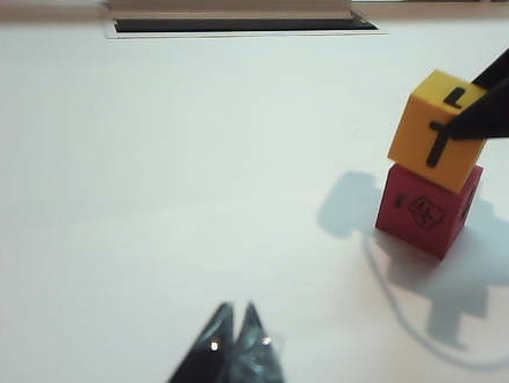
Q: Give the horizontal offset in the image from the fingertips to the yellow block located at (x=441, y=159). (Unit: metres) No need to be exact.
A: Right 0.10 metres.
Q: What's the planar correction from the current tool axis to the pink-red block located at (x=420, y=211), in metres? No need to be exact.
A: Right 0.09 metres, down 0.15 metres.
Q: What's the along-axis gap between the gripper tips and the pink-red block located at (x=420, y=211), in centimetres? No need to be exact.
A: Approx. 21 centimetres.
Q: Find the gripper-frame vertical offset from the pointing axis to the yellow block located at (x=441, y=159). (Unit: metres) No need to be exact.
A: Down 0.10 metres.
